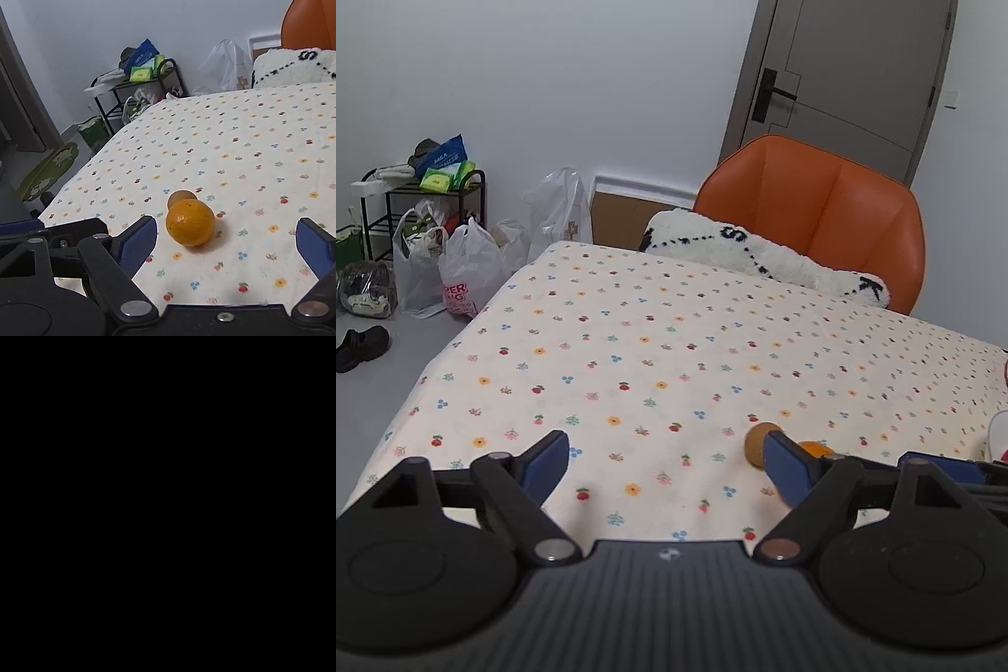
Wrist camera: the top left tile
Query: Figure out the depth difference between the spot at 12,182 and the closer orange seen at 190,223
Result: 2411 mm
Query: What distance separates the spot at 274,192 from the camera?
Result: 254 mm
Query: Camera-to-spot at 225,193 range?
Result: 279 mm
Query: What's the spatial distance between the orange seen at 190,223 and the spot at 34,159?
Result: 2949 mm
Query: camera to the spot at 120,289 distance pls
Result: 68 mm
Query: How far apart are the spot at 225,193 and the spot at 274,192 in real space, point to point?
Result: 47 mm
